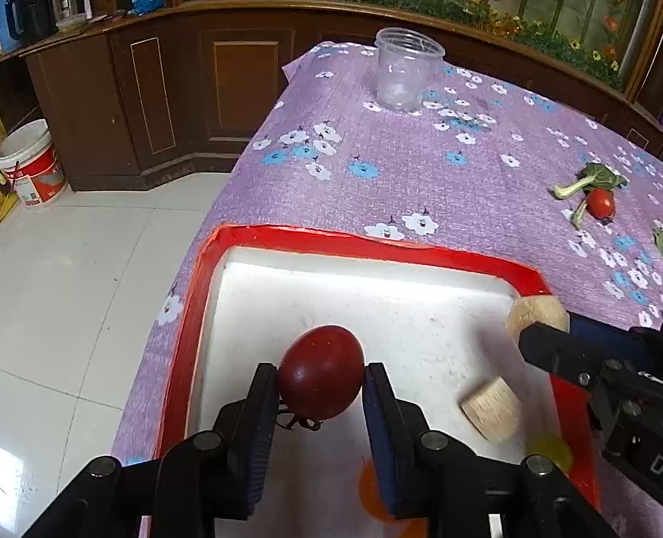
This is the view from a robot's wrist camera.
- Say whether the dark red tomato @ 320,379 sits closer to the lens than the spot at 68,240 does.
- yes
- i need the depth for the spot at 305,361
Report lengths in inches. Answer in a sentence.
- The estimated depth of the spot at 305,361 from the camera is 4.3 in.
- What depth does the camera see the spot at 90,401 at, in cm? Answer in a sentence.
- In this image, the depth of the spot at 90,401 is roughly 81.2 cm.
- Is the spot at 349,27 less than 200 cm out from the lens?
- yes
